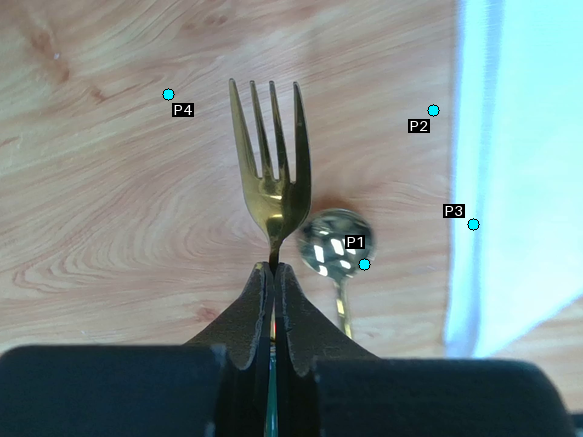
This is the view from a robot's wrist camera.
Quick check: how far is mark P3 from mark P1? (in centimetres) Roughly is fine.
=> 6
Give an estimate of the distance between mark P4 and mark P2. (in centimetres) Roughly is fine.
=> 13
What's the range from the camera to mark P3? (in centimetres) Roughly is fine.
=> 21
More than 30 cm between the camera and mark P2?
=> No.
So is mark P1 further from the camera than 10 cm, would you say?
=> Yes.
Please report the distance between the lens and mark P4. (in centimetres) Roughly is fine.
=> 20
